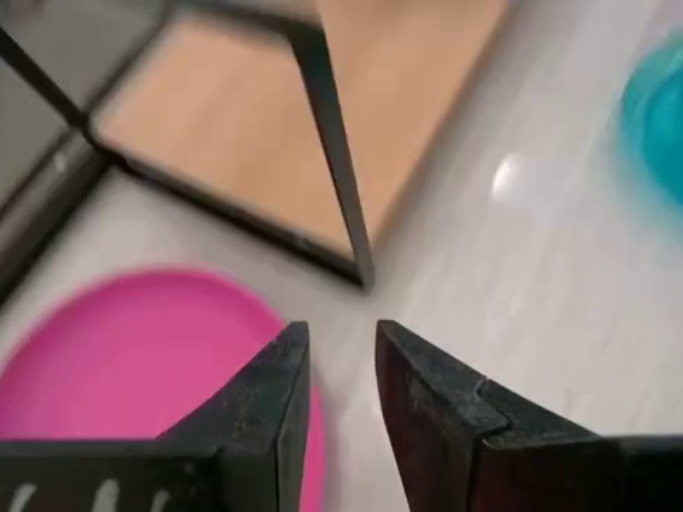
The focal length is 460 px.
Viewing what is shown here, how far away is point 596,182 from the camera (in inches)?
10.69

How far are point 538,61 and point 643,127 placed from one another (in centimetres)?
7.6

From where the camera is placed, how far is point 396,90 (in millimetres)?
252

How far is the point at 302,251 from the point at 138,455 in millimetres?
240

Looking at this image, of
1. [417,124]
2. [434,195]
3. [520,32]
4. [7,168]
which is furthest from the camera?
[7,168]

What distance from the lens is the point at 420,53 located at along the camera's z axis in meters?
0.259

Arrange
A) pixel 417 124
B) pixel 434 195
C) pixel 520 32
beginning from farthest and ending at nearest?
pixel 520 32, pixel 434 195, pixel 417 124

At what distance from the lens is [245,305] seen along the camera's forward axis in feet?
0.866

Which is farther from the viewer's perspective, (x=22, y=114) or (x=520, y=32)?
(x=22, y=114)

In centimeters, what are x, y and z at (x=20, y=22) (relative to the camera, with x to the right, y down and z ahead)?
(-116.5, -85.1, 157.7)

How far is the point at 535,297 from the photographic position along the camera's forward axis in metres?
0.251

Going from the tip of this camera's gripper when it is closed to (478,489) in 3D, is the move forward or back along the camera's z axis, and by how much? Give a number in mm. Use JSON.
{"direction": "back", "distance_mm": 49}

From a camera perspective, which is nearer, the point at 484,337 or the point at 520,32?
the point at 484,337

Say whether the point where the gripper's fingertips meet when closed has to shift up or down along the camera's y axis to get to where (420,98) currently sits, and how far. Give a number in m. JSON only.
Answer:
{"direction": "up", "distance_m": 0.103}

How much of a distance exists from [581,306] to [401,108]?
139mm

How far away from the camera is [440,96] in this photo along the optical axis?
247 mm

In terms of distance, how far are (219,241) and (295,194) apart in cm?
7.5

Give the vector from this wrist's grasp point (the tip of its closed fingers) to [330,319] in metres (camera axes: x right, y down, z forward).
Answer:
(-0.008, 0.016, 0.150)

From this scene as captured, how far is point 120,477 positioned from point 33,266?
0.327 meters

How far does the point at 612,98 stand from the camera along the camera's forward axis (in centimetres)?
29.0

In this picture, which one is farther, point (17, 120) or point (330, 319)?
point (17, 120)

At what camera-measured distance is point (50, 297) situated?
288mm

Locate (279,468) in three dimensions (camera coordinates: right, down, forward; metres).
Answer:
(-0.008, 0.028, 0.060)

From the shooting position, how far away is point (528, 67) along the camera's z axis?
1.007ft

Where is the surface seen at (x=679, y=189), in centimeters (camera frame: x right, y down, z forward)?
(18.3, -3.6, 26.3)

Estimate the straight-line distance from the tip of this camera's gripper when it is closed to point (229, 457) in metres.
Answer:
0.075

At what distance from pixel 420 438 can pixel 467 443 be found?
19mm
